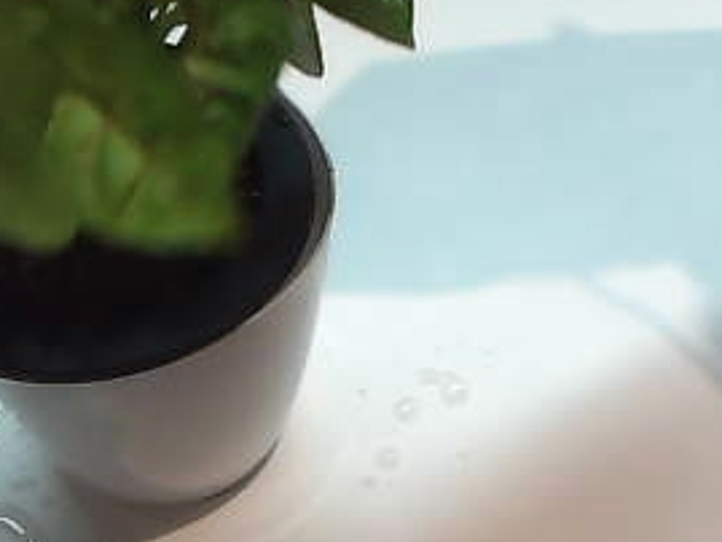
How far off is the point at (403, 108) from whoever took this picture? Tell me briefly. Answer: Maybe 59.7 centimetres.
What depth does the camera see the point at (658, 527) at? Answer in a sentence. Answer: That's 45.3 centimetres.
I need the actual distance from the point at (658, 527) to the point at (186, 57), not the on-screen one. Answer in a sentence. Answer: It comes to 26.6 centimetres.
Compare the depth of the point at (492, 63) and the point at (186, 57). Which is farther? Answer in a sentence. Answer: The point at (492, 63) is deeper.
